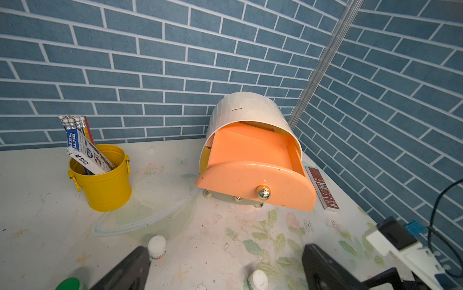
Question: L/R offset to the white can at (156, 245) from the tips? Tell me briefly.
Answer: Looks like 140 millimetres left.

Question: Please say distance from gripper finger tip until the yellow cup. Answer in a sentence.
Answer: That's about 354 millimetres.

Question: Is the metal knob at (262, 189) on the gripper's right or left side? Tell me briefly.
Answer: Right, as far as I can tell.

Question: Along the direction of approach, how far does the white can at (156, 245) lie ahead of the tips? Tell me briefly.
Answer: About 155 millimetres along the axis.

Question: What is the projected distance from the fingertips to the metal knob at (262, 189) along the approach direction? Tell me briefly.
Answer: 144 millimetres forward.

